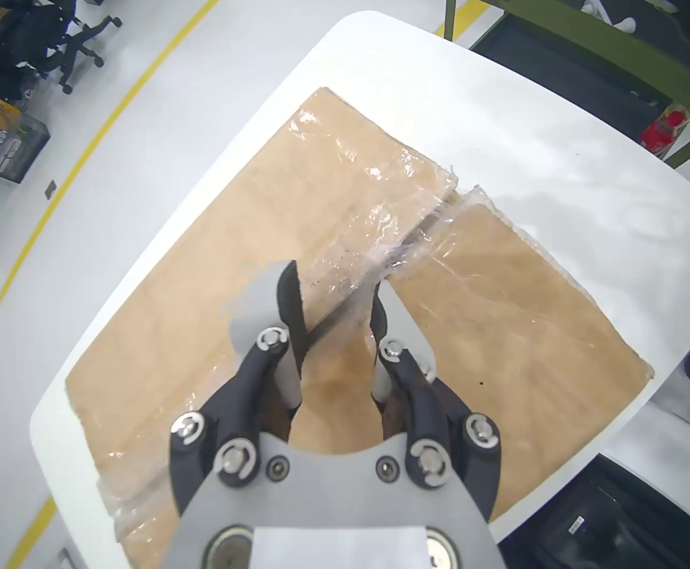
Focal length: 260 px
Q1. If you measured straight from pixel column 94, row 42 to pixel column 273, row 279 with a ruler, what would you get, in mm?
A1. 3050

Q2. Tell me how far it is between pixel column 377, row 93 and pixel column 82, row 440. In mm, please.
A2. 722

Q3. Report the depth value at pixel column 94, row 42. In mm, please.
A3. 1658

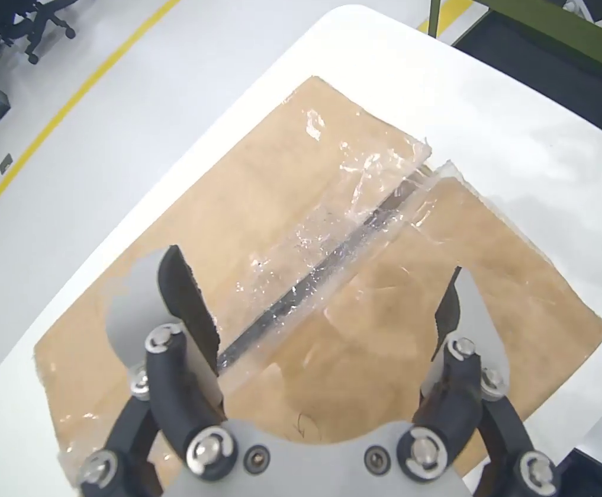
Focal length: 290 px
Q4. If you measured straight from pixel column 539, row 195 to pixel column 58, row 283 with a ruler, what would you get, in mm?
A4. 1771

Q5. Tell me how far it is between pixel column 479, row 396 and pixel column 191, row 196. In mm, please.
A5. 204

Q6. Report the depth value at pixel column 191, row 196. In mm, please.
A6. 210

